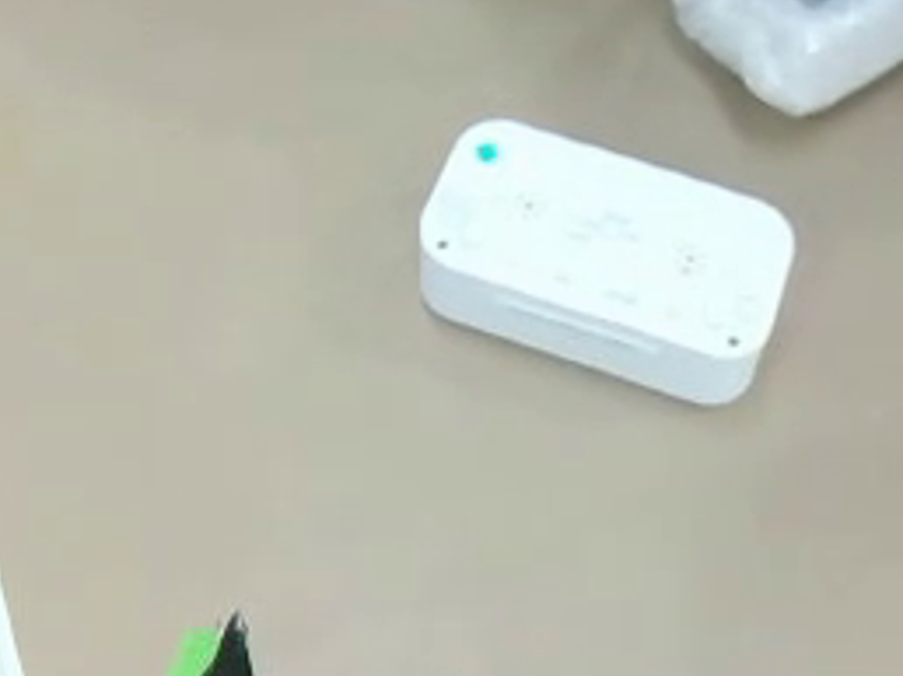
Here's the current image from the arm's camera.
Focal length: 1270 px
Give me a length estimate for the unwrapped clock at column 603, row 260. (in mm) It's 133 mm long.
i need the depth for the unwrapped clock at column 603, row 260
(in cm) Looks like 46.1 cm.
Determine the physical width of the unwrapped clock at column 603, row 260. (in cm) My estimate is 7.9 cm.
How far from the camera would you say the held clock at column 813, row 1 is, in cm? 51.1 cm.
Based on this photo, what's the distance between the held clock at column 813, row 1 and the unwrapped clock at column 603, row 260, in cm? Approximately 15.1 cm.
